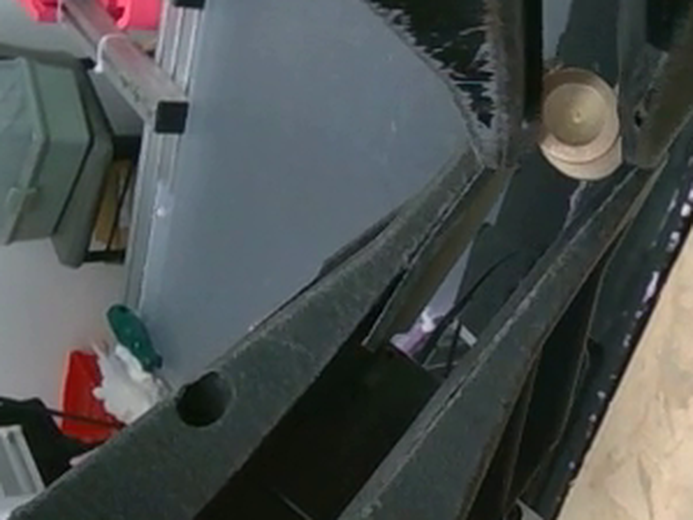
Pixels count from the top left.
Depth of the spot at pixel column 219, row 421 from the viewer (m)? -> Approx. 0.167 meters
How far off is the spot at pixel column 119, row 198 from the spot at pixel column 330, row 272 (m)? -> Approx. 2.426 meters
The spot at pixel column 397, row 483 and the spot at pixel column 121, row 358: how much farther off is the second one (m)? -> Approx. 0.852 meters
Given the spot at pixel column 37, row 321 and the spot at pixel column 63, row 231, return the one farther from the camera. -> The spot at pixel column 37, row 321
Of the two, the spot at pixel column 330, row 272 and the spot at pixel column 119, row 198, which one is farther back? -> The spot at pixel column 119, row 198
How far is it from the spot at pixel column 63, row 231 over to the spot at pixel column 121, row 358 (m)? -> Approx. 1.650 meters
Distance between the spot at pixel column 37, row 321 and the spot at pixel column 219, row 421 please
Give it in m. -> Approx. 2.937 meters
